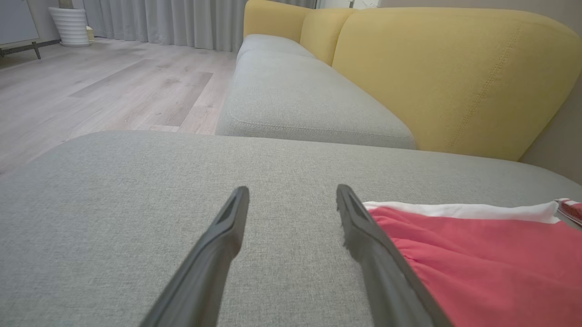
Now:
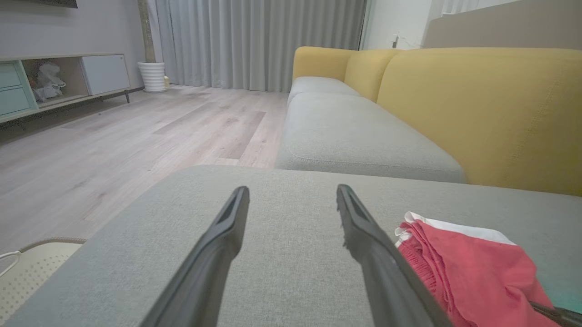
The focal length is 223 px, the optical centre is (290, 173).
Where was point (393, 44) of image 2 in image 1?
[350, 4]
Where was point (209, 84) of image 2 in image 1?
[145, 39]
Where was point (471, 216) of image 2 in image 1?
[425, 185]
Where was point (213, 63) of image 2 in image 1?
[149, 12]
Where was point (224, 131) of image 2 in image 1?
[162, 94]
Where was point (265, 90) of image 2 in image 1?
[213, 48]
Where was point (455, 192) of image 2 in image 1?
[408, 159]
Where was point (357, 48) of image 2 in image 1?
[314, 6]
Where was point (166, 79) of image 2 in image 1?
[89, 30]
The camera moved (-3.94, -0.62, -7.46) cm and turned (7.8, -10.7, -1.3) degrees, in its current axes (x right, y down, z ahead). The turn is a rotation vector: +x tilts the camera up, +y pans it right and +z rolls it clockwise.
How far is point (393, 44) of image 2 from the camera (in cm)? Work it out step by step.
In image 1: (350, 4)
Lens distortion: small
With the camera's turn undone = (350, 4) rotated by (-7.8, 10.7, 1.3) degrees = (393, 40)
Disparity in y = 40 − 44 = -4 px, too small to triangulate
Depth by eye ≈ 206.1 cm
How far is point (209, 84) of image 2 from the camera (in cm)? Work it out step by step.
In image 1: (145, 39)
Lens distortion: small
With the camera's turn undone = (145, 39) rotated by (-7.8, 10.7, 1.3) degrees = (208, 85)
Disparity in x = 208 − 209 = -1 px, too small to triangulate
Depth by eye ≈ 367.2 cm
